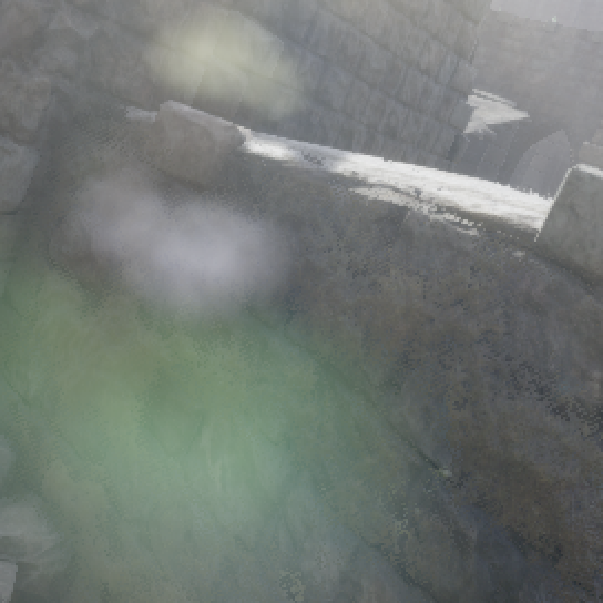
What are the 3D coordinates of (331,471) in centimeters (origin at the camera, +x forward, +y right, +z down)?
(334, 11, 69)

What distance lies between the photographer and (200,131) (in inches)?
144

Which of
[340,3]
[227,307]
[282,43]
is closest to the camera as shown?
[227,307]

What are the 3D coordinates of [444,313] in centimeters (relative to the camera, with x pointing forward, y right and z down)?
(304, 56, 2)

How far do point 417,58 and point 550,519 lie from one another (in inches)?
242

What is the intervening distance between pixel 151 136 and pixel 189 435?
5.22 ft

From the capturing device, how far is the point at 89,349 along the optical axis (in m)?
3.98

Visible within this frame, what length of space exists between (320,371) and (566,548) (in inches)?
43.9

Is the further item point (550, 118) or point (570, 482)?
point (550, 118)

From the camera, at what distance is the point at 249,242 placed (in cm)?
349

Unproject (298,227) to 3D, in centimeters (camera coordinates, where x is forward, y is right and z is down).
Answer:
(337, -2, -36)

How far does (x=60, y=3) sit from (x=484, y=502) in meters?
3.28

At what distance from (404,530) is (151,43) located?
10.3 ft

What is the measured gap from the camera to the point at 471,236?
9.94ft

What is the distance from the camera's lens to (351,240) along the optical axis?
3.24m

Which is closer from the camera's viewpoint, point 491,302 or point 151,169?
point 491,302

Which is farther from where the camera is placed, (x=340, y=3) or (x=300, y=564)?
(x=340, y=3)

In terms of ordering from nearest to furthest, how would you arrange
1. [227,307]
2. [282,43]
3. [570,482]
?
[570,482], [227,307], [282,43]

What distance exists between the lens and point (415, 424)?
10.3 feet

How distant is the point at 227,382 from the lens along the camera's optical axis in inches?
138

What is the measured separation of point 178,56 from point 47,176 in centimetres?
122

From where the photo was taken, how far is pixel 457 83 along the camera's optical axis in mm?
8946

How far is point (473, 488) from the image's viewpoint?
302 cm
